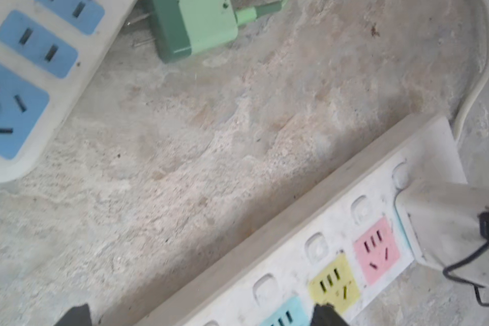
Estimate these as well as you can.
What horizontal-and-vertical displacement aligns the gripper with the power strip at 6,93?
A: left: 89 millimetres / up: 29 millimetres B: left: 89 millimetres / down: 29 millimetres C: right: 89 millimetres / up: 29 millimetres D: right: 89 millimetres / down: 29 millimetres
A

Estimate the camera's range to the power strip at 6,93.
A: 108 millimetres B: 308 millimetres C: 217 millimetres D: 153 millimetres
D

